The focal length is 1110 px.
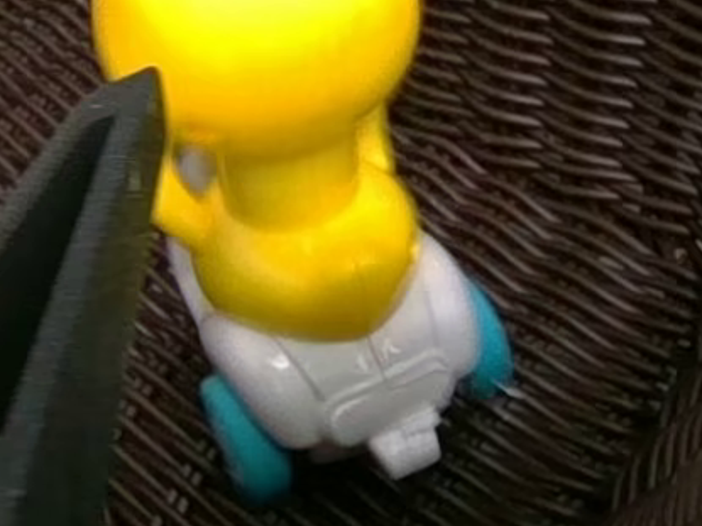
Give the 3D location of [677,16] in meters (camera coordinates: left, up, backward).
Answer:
(-0.070, 0.053, -0.231)

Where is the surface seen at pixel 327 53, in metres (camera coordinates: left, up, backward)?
(0.004, 0.033, -0.171)

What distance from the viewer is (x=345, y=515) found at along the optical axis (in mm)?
240

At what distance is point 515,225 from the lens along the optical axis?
27.7 cm

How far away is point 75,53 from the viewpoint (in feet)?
1.041

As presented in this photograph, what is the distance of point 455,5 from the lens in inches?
10.47

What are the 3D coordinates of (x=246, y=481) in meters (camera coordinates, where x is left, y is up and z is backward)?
(0.021, -0.043, -0.224)

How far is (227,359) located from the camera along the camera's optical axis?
0.215 m

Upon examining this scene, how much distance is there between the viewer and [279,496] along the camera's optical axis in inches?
9.39

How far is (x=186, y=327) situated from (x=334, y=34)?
0.114 meters

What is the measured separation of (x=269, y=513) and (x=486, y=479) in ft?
0.153

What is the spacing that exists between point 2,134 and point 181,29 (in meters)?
0.144

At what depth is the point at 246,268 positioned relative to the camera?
208 mm

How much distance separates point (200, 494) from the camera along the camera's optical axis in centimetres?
24.2

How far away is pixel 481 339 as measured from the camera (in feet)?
0.730
